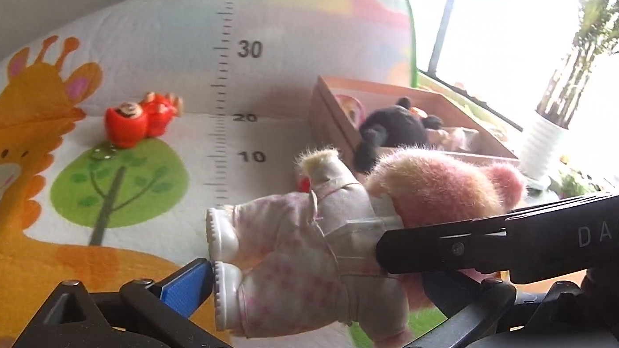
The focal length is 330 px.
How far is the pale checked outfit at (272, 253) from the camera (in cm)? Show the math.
Physical size ≈ 6.9 cm
Edge pixels: (211, 258), (375, 246)
Size in pixels = sqrt((375 - 211)^2 + (258 - 246)^2) = 164 px
Distance = focal length * physical size / size in pixels = 330 * 6.9 / 164 = 13.9 cm
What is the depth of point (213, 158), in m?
0.338
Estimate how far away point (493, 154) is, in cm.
35.6
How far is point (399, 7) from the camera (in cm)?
47.9
